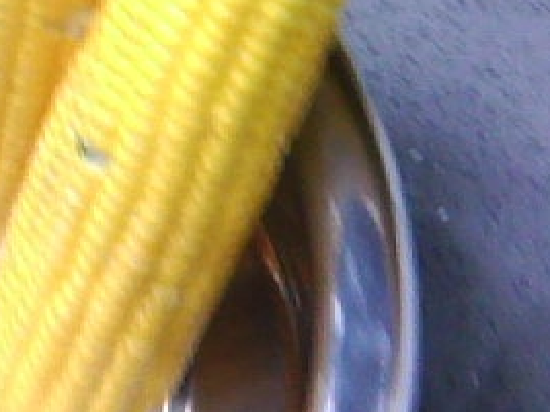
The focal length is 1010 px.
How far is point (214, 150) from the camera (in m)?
0.18
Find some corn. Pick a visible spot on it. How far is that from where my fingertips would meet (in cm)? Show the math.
Where the fingertips would meet: at (272, 315), depth ≈ 12.0 cm
Corn: at (189, 85), depth ≈ 18.1 cm
Forward = object depth − fingertip depth = 18.1 − 12.0 = 6.1 cm
Right of the fingertips ≈ -1.5 cm
Down from the fingertips ≈ -2.6 cm
Straight-line distance = √(forward² + right² + down²) = √(6.1² + (-1.5)² + (-2.6)²) = 6.8 cm
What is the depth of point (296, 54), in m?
0.18
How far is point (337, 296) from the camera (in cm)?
20.0
